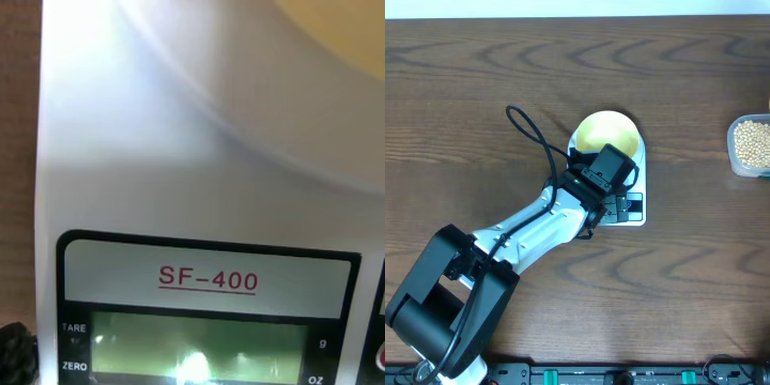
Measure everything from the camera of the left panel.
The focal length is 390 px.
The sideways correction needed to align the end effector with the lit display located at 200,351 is 0.5 cm left.
